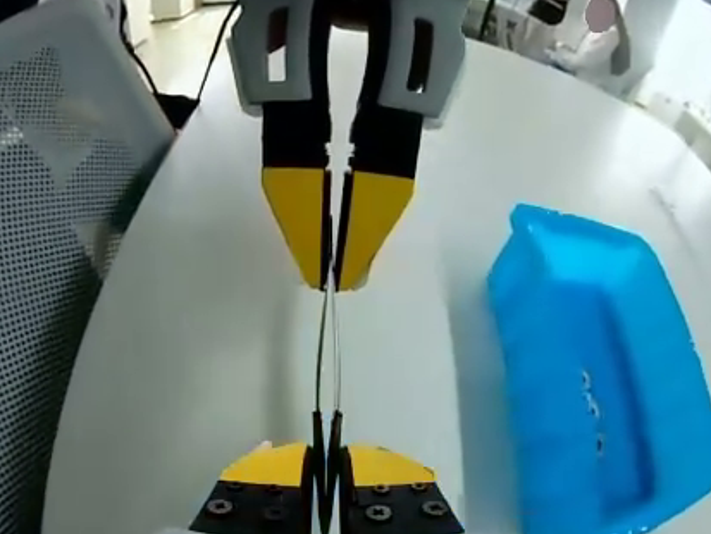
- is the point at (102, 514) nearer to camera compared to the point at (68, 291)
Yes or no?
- Yes
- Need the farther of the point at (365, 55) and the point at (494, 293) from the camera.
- For the point at (365, 55) versus the point at (494, 293), the deeper object is the point at (365, 55).
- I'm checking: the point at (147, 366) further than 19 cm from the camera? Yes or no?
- No
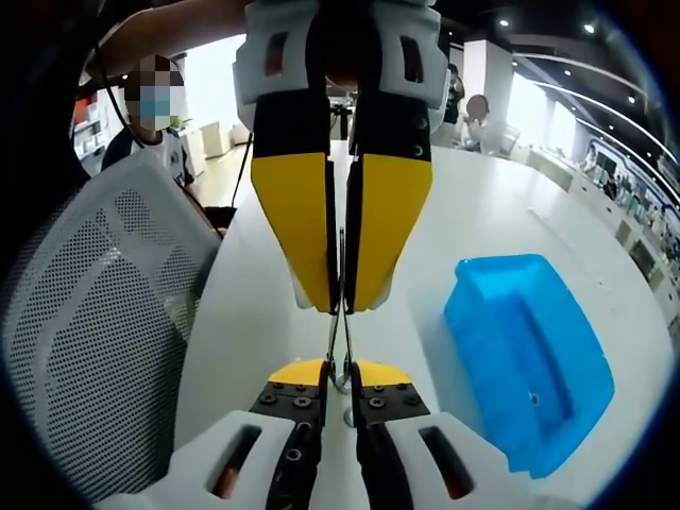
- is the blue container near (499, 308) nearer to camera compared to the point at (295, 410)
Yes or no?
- No
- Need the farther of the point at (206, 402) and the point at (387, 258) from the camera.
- For the point at (206, 402) versus the point at (387, 258), the deeper object is the point at (206, 402).
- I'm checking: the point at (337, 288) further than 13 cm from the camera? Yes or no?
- No
